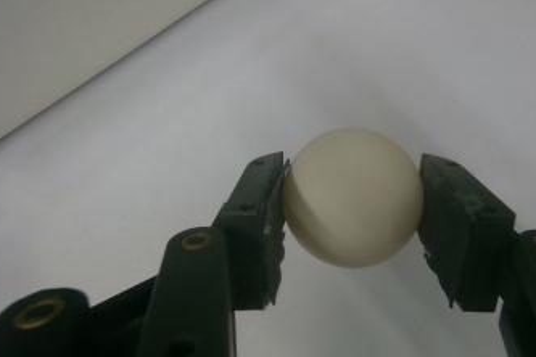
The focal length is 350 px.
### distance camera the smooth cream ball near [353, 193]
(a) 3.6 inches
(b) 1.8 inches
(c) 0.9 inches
a

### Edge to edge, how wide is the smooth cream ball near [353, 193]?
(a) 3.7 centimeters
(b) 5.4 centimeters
a

